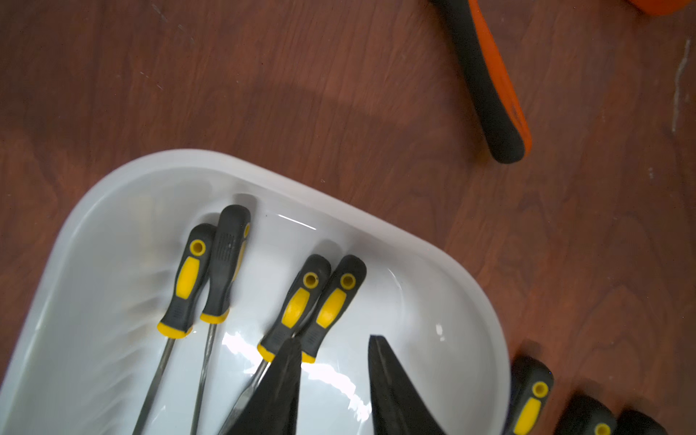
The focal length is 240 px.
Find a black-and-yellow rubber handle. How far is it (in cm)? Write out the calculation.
Position in the image: (175, 325)
Edges: (176, 276), (203, 285)
Apparent size = sqrt((203 - 176)^2 + (285 - 276)^2) = 28 px
Physical size ≈ 1.5 cm
Depth = focal length * physical size / apparent size = 240 * 1.5 / 28 = 12.9 cm
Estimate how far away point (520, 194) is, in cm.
14.9
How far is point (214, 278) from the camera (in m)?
0.130
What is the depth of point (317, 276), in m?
0.132
